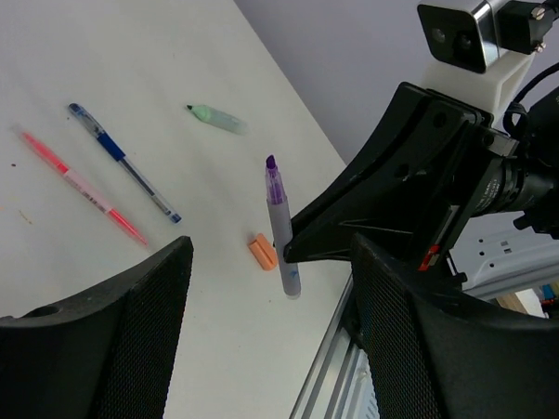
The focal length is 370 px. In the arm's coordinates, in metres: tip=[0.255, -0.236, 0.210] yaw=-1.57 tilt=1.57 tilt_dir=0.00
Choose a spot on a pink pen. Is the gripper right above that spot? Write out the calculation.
Pink pen: pixel (76, 181)
Where the gripper would land: (80, 352)
Error right in the picture ≈ -0.050 m
Error up in the picture ≈ 0.130 m
Picture right, in the arm's axes = (cos(yaw), sin(yaw)) = (cos(-1.57), sin(-1.57)) = (0.001, -1.000)
Picture up, in the arm's axes = (-sin(yaw), cos(yaw)) = (1.000, 0.001)
Move = error right × picture right + error up × picture up = -0.050 × (0.001, -1.000) + 0.130 × (1.000, 0.001) = (0.130, 0.050) m
Target = tip + move = (0.255, -0.236) + (0.130, 0.050) = (0.385, -0.186) m
Length of the move = √(0.130² + 0.050²) = 0.139 m
Lined up (within 0.02 m)? 0.139 ≥ 0.02, so no
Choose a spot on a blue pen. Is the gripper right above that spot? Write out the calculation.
Blue pen: pixel (95, 128)
Where the gripper would land: (80, 352)
Error right in the picture ≈ -0.055 m (measured parallel to the ground, though from here the point appears right of the landing spot)
Error up in the picture ≈ 0.195 m
Picture right, in the arm's axes = (cos(yaw), sin(yaw)) = (cos(-1.57), sin(-1.57)) = (0.001, -1.000)
Picture up, in the arm's axes = (-sin(yaw), cos(yaw)) = (1.000, 0.001)
Move = error right × picture right + error up × picture up = -0.055 × (0.001, -1.000) + 0.195 × (1.000, 0.001) = (0.195, 0.055) m
Target = tip + move = (0.255, -0.236) + (0.195, 0.055) = (0.450, -0.181) m
Length of the move = √(0.195² + 0.055²) = 0.203 m
Lined up (within 0.02 m)? 0.203 ≥ 0.02, so no
